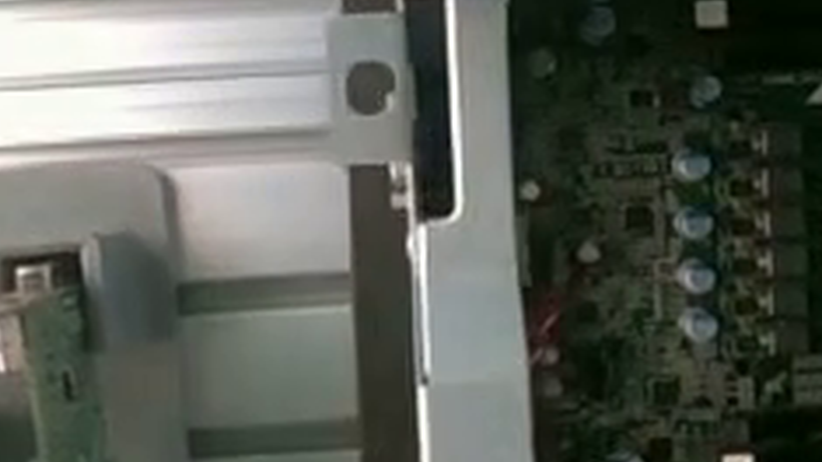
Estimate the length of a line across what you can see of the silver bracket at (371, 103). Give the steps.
True span ≈ 2.4 cm
Endpoints: (368, 14), (374, 161)
Apparent span = √((374 − 368)² + (161 − 14)²) = 147 px
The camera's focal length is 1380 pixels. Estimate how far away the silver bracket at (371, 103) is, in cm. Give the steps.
Depth = focal length × true span ÷ apparent span = 1380 × 2.4 ÷ 147 = 22.5 cm
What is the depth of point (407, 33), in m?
0.22
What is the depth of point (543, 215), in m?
0.36
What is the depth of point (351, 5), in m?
0.36
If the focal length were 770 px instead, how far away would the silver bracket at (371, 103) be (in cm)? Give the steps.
Depth = focal length × true span ÷ apparent span = 770 × 2.4 ÷ 147 = 12.6 cm
